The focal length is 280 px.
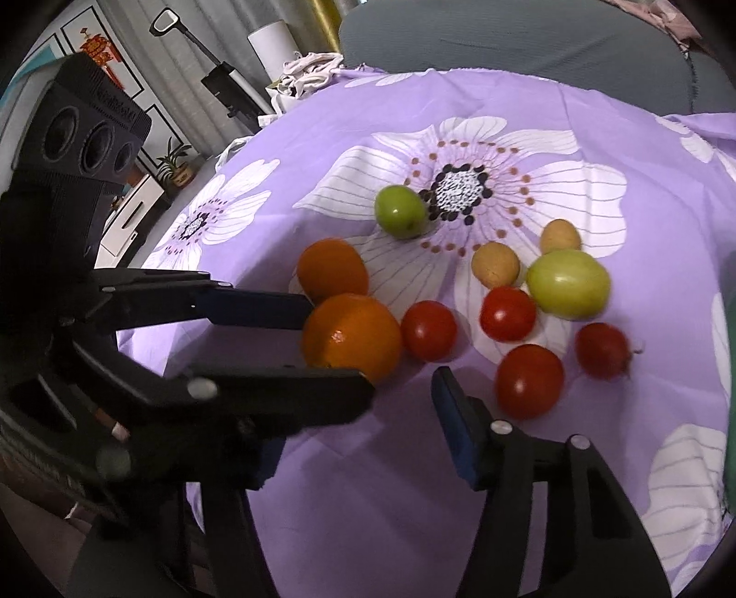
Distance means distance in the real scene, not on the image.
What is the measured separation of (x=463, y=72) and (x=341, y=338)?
48.3 centimetres

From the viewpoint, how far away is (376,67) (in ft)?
1.51

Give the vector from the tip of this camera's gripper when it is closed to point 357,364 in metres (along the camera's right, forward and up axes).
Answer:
(-0.006, -0.019, 0.011)

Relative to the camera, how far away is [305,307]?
0.14m

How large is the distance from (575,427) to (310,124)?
445mm

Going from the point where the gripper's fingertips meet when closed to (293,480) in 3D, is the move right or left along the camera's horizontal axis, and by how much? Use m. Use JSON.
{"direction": "left", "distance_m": 0.036}

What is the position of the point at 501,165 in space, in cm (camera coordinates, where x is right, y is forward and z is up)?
(9.0, 16.2, 9.3)

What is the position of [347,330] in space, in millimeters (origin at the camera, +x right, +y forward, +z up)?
(-9, 114, -12)

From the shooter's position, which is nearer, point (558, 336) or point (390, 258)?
point (558, 336)

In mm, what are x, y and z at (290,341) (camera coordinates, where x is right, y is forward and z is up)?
(-44, 153, -23)

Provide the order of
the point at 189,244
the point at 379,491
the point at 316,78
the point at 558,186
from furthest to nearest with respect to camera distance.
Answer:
1. the point at 316,78
2. the point at 189,244
3. the point at 558,186
4. the point at 379,491

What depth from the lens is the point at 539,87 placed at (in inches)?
10.07

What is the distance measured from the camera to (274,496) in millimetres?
101

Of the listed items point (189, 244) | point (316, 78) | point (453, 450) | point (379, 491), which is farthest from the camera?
point (316, 78)

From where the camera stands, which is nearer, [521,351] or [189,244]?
[521,351]

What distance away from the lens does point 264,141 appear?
382 mm

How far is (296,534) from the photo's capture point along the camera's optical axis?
87 mm

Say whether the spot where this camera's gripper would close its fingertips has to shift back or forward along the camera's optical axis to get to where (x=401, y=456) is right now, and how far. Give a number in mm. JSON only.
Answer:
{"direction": "back", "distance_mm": 21}

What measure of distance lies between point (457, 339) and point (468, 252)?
0.06 metres

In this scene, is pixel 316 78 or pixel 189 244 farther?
pixel 316 78

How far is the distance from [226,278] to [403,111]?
10.83 inches

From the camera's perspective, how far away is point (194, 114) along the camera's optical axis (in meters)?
1.42

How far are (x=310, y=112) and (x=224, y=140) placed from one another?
177.7cm

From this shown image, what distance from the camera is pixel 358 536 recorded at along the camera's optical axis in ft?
0.28

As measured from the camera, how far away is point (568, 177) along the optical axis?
0.451 ft

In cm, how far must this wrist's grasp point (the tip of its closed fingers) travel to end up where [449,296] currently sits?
6.1
